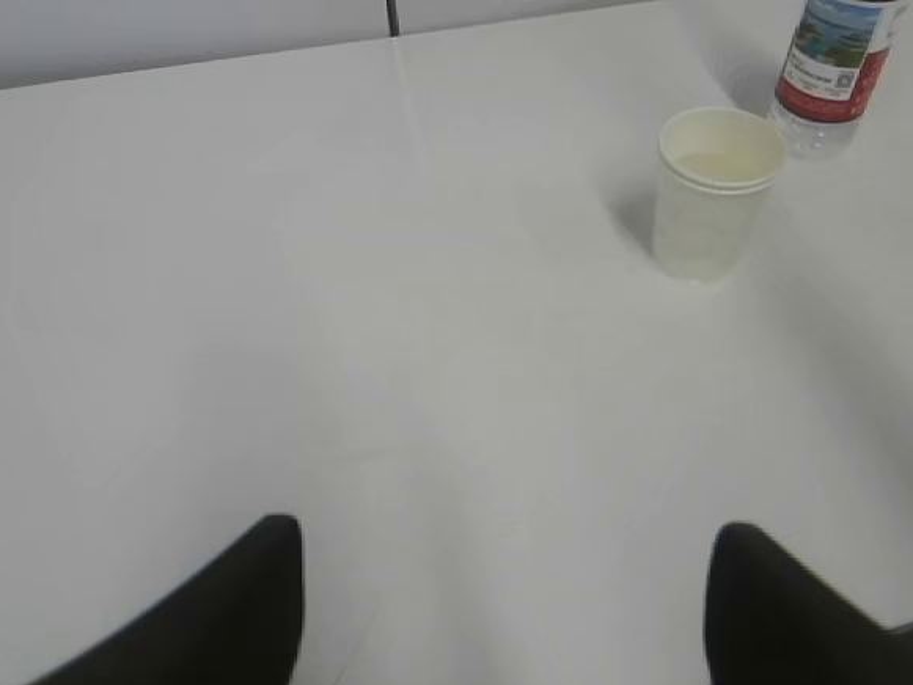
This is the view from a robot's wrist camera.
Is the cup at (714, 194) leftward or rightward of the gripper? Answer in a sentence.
The cup at (714, 194) lies to the gripper's right.
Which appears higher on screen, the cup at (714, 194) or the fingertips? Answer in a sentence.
In the photo, the cup at (714, 194) appears higher than the fingertips.
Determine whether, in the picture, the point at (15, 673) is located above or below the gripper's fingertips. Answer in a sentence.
In the picture, the point at (15, 673) is below the gripper's fingertips.
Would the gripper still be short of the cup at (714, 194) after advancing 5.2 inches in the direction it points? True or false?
True
